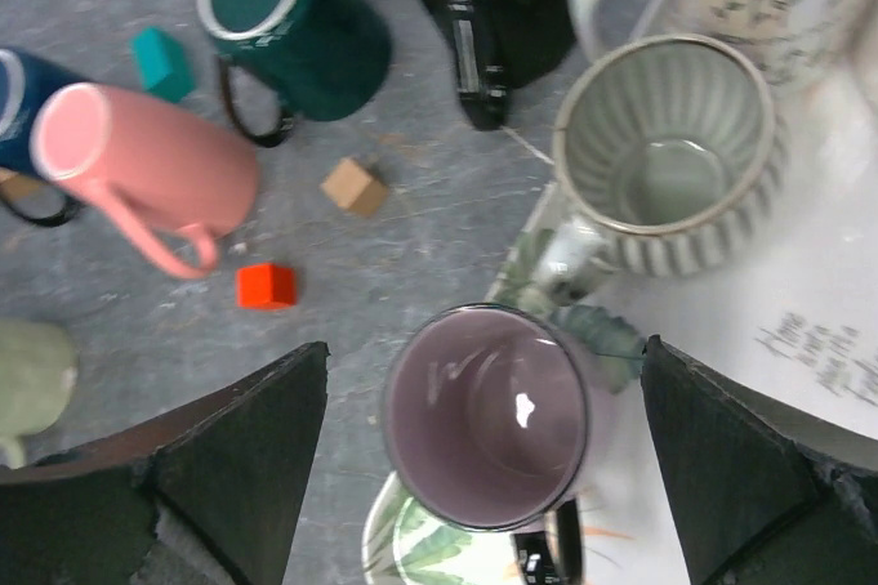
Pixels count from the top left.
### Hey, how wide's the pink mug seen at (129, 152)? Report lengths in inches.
3.1

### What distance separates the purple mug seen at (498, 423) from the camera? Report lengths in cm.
29.8

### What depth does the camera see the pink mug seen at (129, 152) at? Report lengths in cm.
31.2

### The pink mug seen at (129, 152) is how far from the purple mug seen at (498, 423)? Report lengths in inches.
10.1

